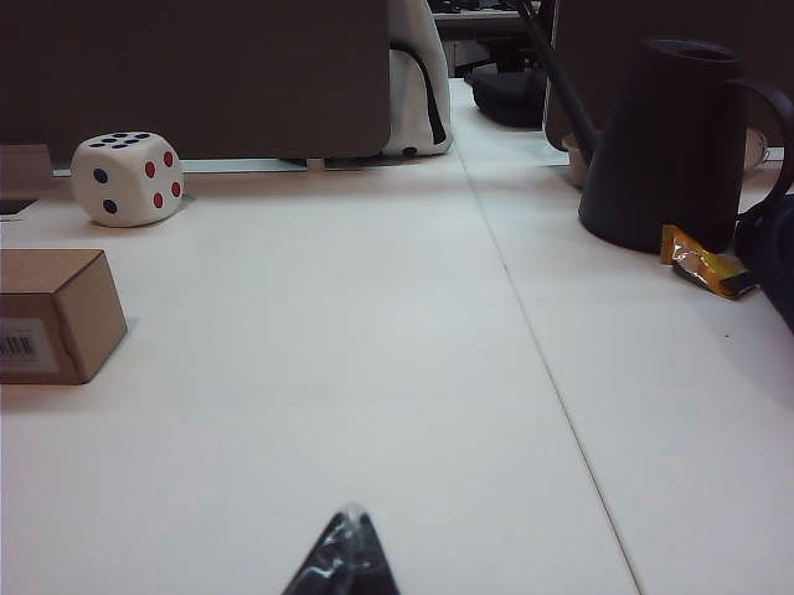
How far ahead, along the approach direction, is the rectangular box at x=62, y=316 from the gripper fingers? Approximately 22.0 cm.
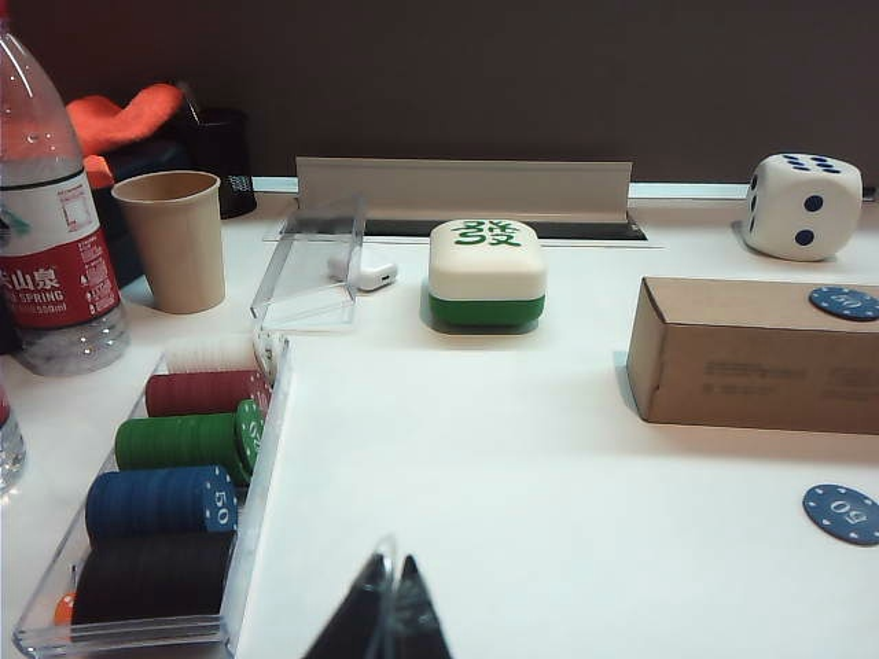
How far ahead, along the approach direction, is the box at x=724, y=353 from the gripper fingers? Approximately 23.5 cm.
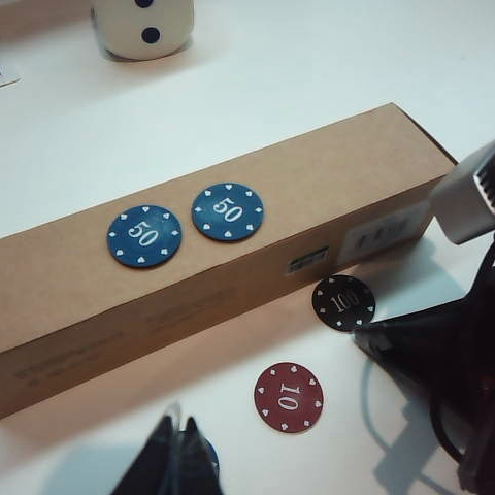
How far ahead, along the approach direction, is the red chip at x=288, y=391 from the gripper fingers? Approximately 12.9 cm.
